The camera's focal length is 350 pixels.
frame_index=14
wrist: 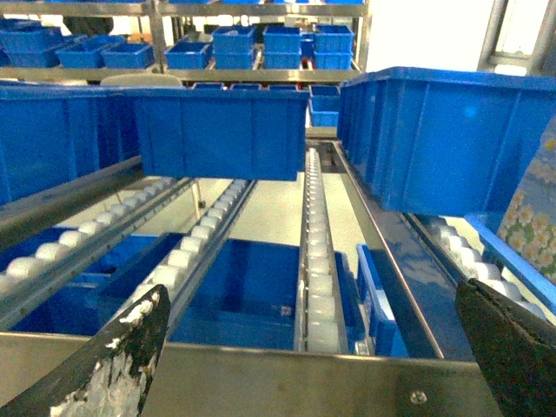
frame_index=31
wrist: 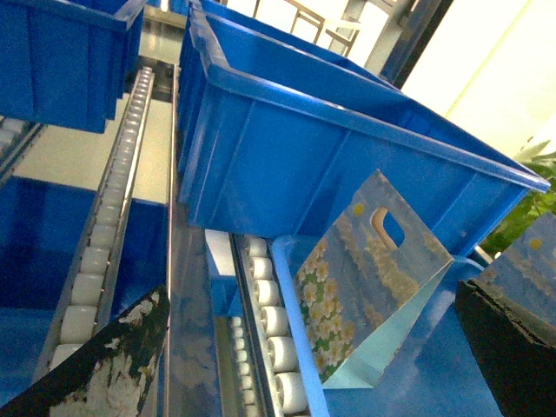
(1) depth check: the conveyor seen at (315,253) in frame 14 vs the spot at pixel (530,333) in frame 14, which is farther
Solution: That's the conveyor seen at (315,253) in frame 14.
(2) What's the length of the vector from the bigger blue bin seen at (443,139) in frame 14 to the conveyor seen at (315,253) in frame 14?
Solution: The distance is about 7.9 inches.
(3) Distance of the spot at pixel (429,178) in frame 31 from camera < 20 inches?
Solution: Yes
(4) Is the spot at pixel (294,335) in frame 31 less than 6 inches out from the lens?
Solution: No
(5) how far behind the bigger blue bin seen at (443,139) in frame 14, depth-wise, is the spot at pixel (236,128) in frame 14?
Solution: My estimate is 10.3 inches.
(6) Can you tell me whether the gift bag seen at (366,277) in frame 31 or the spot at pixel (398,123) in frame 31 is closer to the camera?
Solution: The gift bag seen at (366,277) in frame 31 is the nearer one.
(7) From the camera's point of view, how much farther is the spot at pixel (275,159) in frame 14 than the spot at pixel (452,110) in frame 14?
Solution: 11.2 inches more distance.
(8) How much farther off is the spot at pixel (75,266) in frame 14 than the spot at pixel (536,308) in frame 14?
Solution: 4.0 inches behind.
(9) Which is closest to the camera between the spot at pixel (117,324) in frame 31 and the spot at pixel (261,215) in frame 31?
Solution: The spot at pixel (117,324) in frame 31 sits closer.
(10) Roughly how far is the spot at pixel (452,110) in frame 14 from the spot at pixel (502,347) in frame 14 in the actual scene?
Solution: Best guess: 14.6 inches.
